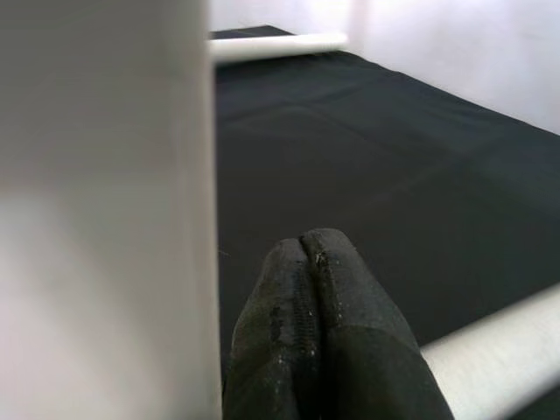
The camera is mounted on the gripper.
As for point (333,243) and point (412,366), the farther away is point (333,243).
From the viewpoint of this photo, point (336,304) is 65 mm away.
Point (287,318) is at a depth of 64 mm.
